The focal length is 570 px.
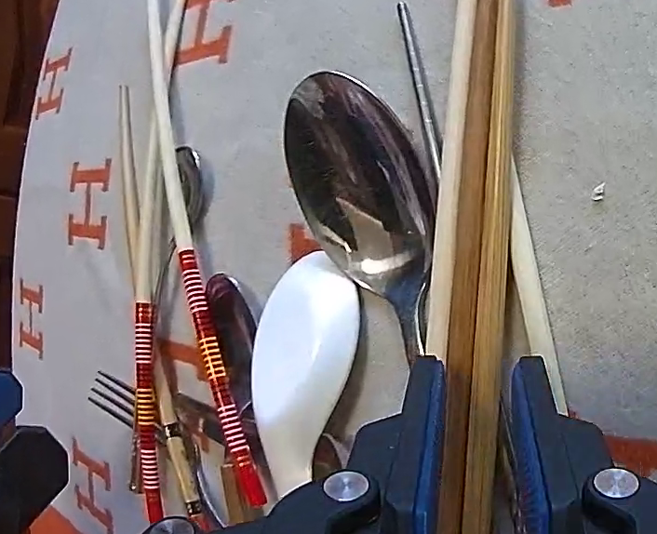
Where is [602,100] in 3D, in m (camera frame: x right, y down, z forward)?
(0.066, -0.041, 0.124)

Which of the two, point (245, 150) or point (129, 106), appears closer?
point (245, 150)

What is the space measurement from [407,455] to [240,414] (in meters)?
0.114

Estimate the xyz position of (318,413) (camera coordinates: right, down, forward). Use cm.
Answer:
(-0.4, 4.1, 15.9)

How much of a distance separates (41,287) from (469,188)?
0.963 feet

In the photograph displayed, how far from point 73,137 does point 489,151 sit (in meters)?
0.266

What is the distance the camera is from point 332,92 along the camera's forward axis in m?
0.147

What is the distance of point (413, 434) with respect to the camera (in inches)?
3.75

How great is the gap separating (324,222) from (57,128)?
0.255 meters

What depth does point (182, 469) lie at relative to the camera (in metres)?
0.213

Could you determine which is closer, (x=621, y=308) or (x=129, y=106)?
(x=621, y=308)

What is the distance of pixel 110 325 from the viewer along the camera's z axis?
0.265 m

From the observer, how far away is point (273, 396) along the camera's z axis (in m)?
0.164

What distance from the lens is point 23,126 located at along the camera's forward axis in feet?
1.502

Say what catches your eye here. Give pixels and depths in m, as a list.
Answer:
- large shiny metal spoon (359, 174): 0.147 m
- white ceramic soup spoon (302, 353): 0.163 m

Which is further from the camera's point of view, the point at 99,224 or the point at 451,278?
the point at 99,224

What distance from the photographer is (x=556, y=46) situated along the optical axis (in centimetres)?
13.2

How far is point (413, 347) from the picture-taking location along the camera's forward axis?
0.151 meters
